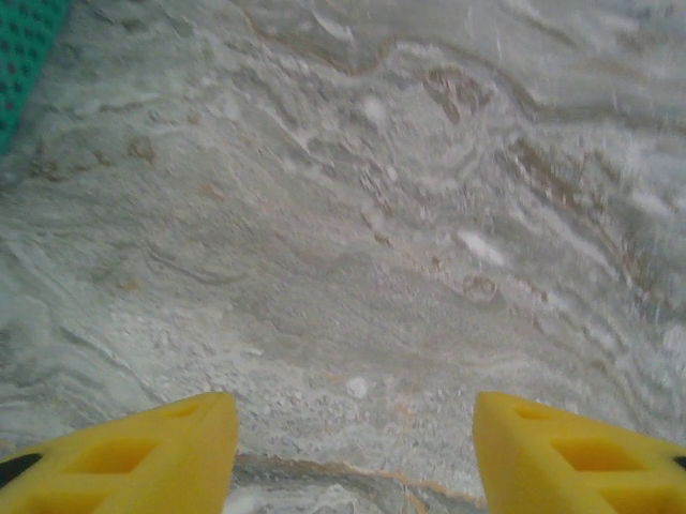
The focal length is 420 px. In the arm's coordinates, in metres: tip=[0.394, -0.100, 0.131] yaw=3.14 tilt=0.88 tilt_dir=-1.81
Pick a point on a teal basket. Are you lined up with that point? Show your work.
Teal basket: pixel (29, 21)
Spot straight below the gripper: (289, 425)
Offset right in the image ≈ -0.137 m
Offset up in the image ≈ 0.176 m
Image right, in the arm's axes = (cos(yaw), sin(yaw)) = (cos(3.14), sin(3.14)) = (-1.000, 0.002)
Image up, in the arm's axes = (-sin(yaw), cos(yaw)) = (-0.002, -1.000)
Move = offset right * image right + offset up * image up = -0.137 * (-1.000, 0.002) + 0.176 * (-0.002, -1.000) = (0.137, -0.176) m
Target = tip + move = (0.394, -0.100) + (0.137, -0.176) = (0.531, -0.276) m
Distance to move = sqrt(0.137^2 + (-0.176)^2) = 0.223 m
Lined up (within 0.02 m)? 0.223 >= 0.02, so no
